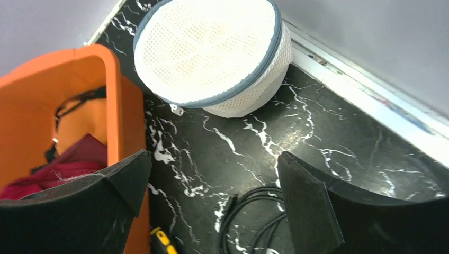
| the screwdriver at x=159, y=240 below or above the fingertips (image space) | Below |
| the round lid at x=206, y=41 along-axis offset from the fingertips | 144 millimetres |
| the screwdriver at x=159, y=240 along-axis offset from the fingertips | 7 millimetres |
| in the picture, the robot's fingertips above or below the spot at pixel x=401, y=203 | Above |
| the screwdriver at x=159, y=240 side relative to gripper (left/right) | Left |
